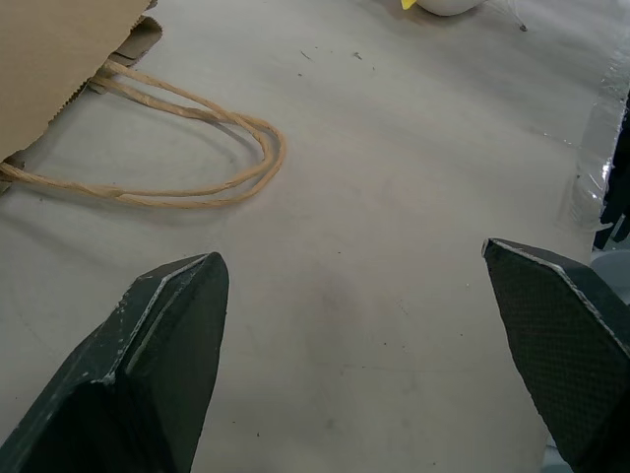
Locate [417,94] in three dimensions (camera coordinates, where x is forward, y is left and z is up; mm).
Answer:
(229, -60, 84)

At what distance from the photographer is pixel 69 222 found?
0.129 meters

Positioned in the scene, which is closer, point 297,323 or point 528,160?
point 297,323

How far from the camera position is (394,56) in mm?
246

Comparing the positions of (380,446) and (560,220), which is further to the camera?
(560,220)

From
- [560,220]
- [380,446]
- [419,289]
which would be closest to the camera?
[380,446]

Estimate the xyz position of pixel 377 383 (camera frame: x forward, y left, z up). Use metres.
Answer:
(0.125, -0.020, -0.047)

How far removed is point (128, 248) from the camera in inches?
5.08

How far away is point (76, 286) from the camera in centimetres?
11.8

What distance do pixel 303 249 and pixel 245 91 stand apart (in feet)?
0.302

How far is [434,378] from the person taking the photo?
0.130 meters

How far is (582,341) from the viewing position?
6.4 cm

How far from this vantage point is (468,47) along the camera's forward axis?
0.277 meters

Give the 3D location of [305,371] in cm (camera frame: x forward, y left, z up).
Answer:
(12.2, 0.3, -4.2)

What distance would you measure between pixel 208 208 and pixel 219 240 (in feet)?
0.049

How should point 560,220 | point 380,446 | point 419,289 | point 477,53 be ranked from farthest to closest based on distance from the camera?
1. point 477,53
2. point 560,220
3. point 419,289
4. point 380,446

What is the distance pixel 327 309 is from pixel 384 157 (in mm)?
87

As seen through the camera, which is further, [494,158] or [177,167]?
[494,158]

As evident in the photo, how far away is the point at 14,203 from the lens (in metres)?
0.128

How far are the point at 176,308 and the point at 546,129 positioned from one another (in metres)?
0.255

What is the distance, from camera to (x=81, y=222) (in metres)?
0.130

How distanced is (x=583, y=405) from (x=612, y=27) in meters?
0.432

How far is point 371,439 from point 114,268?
9.6 cm
